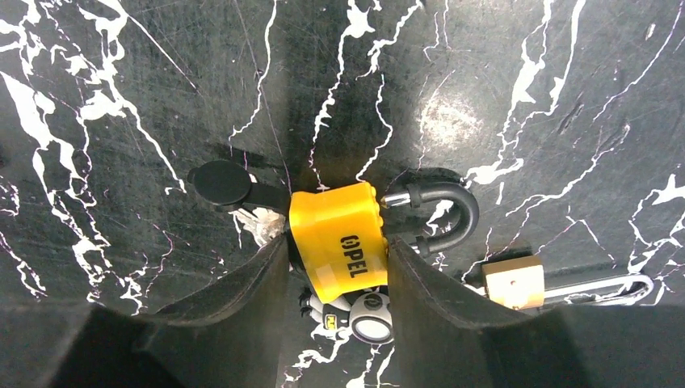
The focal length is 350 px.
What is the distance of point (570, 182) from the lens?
15.0cm

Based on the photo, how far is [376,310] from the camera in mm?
172

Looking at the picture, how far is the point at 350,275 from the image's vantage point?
0.476 feet

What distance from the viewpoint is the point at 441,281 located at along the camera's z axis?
93 millimetres

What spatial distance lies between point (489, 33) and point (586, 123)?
0.178ft

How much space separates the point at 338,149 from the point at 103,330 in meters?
0.12

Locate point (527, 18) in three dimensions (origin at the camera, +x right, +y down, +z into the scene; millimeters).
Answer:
(63, -61, 118)

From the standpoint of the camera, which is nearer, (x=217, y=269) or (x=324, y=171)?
(x=324, y=171)

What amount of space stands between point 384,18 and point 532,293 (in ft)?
0.47

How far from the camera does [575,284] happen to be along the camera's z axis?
17.8 cm

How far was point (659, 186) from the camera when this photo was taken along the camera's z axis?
0.15m

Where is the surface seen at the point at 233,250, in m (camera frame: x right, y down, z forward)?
(-0.057, 0.028, 0.180)

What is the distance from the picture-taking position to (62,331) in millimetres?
33

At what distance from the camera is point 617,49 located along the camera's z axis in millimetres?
122

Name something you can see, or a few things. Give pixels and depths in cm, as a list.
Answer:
- small brass padlock (517, 281): 16.8 cm
- yellow padlock (335, 241): 13.8 cm

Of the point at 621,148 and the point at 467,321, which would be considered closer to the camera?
the point at 467,321

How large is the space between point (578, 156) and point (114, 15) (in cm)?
18.7

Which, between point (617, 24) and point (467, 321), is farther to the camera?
point (617, 24)
